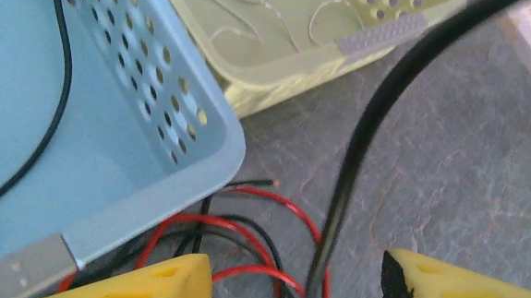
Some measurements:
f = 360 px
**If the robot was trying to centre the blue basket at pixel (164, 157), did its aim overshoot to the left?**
No

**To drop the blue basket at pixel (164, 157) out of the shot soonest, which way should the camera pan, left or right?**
Right

